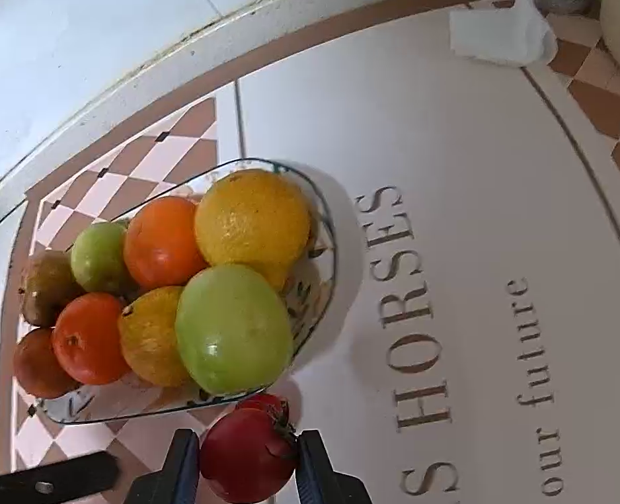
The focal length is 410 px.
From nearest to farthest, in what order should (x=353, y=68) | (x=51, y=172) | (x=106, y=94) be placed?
(x=353, y=68) < (x=106, y=94) < (x=51, y=172)

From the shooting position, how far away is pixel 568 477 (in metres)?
0.15

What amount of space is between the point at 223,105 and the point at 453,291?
25.7 cm

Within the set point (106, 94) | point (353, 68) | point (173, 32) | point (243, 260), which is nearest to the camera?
point (243, 260)

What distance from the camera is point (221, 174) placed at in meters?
0.27

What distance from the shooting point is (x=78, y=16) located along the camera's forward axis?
0.964ft

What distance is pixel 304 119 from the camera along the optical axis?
30.3 cm

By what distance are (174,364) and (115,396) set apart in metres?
0.09

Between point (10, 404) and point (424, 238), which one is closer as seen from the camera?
point (424, 238)

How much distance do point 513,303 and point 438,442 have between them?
8.1 centimetres

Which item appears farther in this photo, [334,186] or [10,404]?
[10,404]

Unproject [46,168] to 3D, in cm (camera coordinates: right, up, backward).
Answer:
(-32.2, 12.3, -43.4)

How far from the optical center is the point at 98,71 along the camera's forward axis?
35.9 cm

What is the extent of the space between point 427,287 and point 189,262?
0.439ft

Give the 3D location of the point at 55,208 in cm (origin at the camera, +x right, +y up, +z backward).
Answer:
(-29.1, 6.4, -41.0)

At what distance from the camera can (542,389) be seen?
0.17 metres

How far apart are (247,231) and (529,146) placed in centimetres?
18.3

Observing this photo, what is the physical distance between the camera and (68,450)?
0.26 metres

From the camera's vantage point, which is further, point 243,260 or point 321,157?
point 321,157

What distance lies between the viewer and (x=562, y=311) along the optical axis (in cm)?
18.3

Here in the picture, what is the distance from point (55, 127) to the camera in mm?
402

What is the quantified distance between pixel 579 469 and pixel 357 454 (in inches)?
4.68

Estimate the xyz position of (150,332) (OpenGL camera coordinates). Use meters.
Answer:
(-0.082, -0.040, -0.196)
